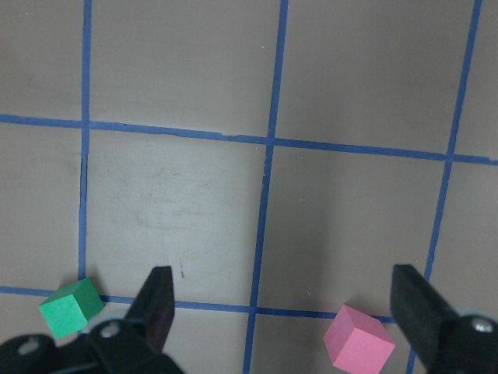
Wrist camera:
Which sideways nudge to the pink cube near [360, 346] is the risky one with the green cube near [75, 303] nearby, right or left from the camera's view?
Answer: left
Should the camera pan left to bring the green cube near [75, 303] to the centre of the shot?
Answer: yes
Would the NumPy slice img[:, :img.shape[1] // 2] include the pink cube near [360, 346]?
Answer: no
